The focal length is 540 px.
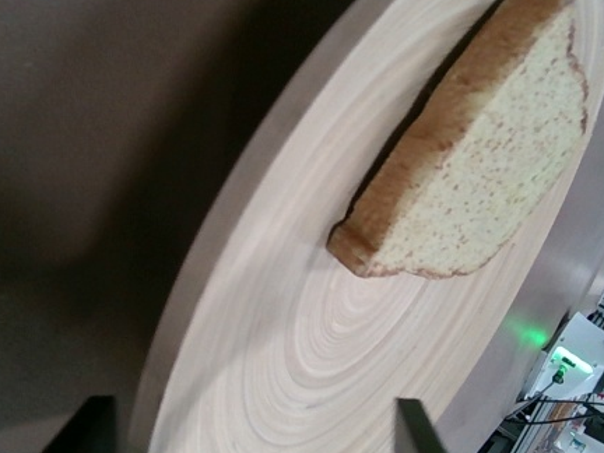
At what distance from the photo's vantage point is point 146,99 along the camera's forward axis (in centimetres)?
13.3

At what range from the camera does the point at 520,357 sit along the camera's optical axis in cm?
90.4

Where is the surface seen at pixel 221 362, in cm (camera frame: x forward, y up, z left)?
(15.4, -3.9, 2.3)

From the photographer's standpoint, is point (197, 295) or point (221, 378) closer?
point (197, 295)

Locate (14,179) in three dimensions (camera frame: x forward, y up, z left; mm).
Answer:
(117, 10, 63)

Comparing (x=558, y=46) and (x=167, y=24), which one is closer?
(x=167, y=24)

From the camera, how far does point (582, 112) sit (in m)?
0.253

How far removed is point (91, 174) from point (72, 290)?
0.108ft

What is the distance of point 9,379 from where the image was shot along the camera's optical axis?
0.139m

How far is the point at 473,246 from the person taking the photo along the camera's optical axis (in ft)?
0.867

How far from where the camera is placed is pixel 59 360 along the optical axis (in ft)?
0.487

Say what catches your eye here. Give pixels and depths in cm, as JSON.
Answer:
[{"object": "plate", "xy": [312, 364], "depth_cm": 23.9}, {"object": "bread", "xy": [480, 169], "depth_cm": 21.3}]

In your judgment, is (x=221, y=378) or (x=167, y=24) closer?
(x=167, y=24)

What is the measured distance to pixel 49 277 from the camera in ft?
0.441

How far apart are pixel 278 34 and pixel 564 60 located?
112 mm

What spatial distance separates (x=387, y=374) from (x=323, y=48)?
0.230 metres

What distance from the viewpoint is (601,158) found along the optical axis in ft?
2.153

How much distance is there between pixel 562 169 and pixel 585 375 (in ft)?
3.299
